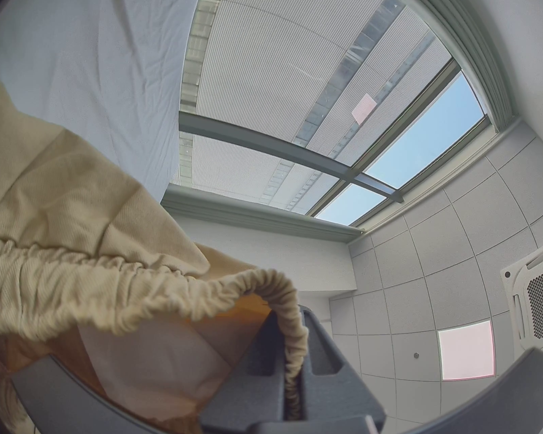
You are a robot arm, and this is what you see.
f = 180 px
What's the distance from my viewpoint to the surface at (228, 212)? 6.4 feet
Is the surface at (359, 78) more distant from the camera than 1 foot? yes
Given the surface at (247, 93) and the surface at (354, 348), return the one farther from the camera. the surface at (354, 348)
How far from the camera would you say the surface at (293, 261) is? 7.5 feet
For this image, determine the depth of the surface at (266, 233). 7.6 feet
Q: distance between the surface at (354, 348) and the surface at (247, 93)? 11.4 feet
